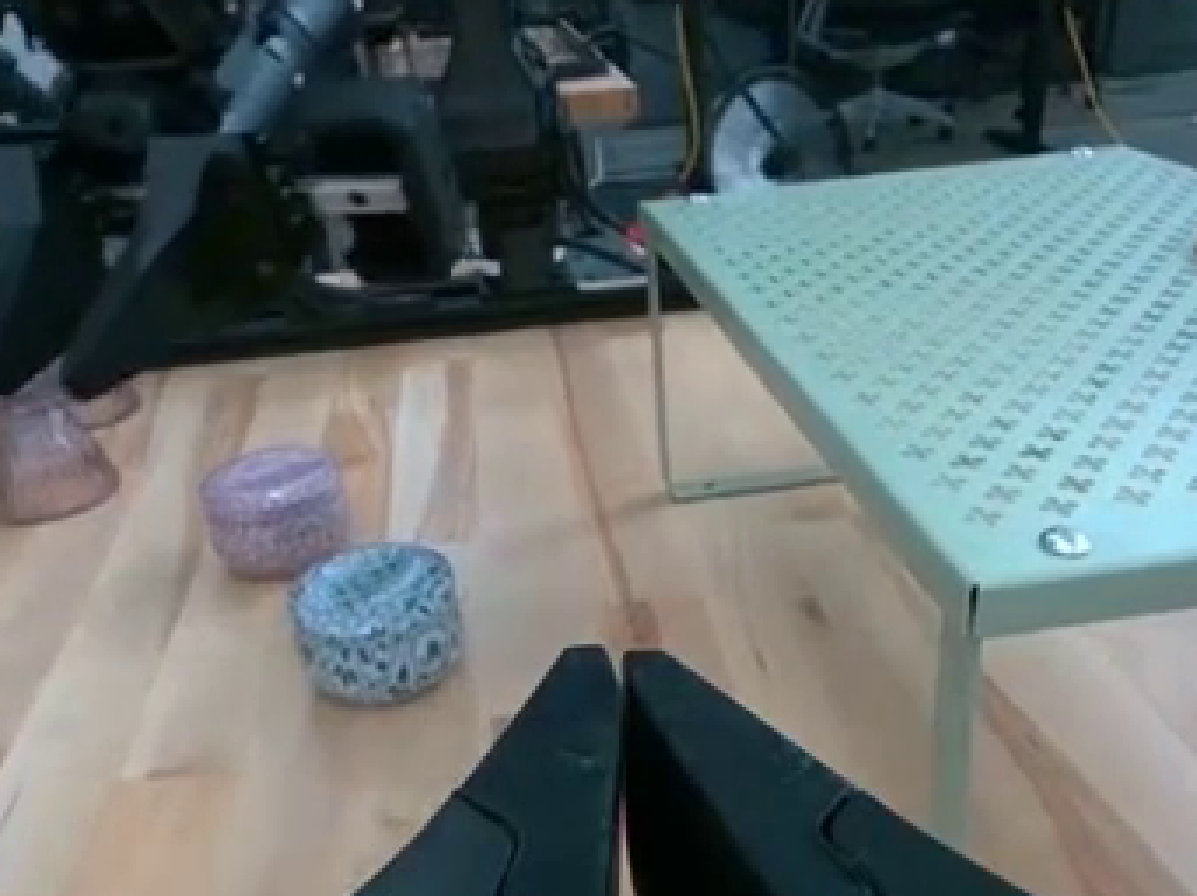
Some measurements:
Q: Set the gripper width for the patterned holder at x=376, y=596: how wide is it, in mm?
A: about 57 mm
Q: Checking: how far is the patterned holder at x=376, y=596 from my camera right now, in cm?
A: about 40.0 cm
